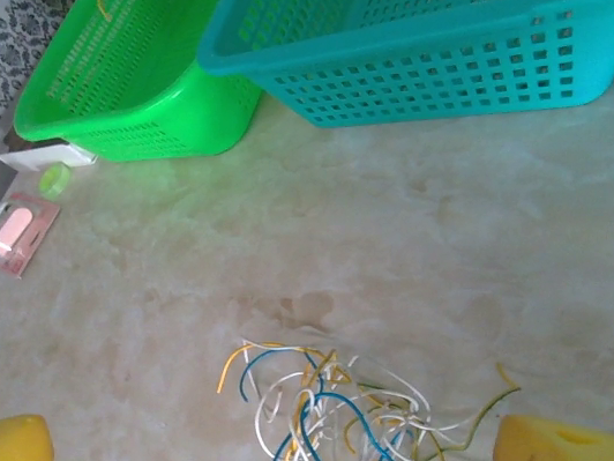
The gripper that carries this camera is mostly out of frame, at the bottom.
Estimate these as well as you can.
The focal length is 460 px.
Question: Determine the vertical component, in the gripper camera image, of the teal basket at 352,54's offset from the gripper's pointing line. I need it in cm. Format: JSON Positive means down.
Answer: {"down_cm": -7.0}

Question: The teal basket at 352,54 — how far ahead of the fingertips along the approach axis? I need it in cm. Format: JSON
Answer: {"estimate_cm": 18.6}

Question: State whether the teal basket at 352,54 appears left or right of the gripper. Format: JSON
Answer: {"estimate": "right"}

